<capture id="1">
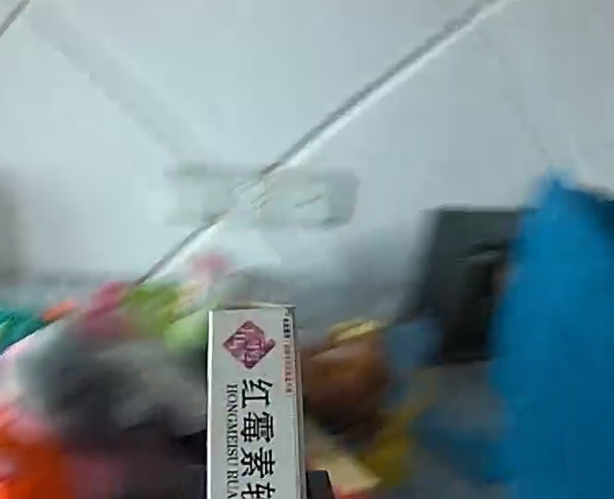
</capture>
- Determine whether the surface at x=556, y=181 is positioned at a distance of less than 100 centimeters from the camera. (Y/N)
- Y
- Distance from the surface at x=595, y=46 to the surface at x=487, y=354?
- 49.3 centimeters
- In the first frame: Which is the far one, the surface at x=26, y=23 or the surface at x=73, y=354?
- The surface at x=26, y=23
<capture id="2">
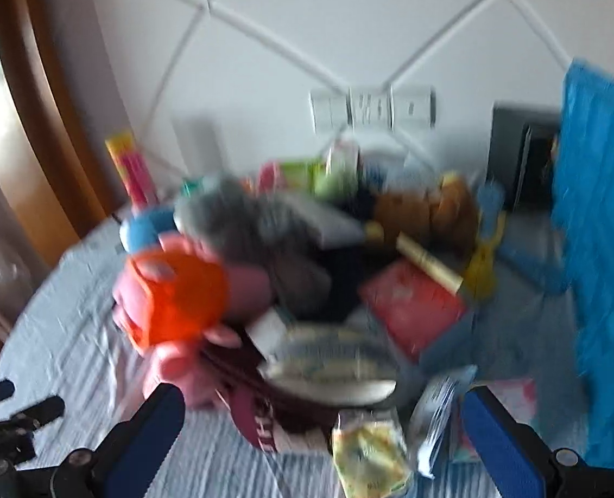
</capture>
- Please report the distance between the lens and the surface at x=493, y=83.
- 55.9 centimeters
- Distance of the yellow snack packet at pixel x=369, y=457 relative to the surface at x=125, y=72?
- 90.8 centimeters
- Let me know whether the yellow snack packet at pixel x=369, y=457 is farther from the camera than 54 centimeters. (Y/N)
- N
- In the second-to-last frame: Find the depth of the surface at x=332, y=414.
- 56.9 centimeters
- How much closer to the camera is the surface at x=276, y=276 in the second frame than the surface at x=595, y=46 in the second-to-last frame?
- 38.2 centimeters
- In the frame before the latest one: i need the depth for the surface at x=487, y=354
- 73.3 centimeters
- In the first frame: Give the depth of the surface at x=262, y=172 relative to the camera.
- 79.9 centimeters
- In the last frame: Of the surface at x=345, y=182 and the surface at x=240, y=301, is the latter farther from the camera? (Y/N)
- N
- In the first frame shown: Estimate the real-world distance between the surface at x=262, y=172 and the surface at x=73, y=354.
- 45.7 centimeters
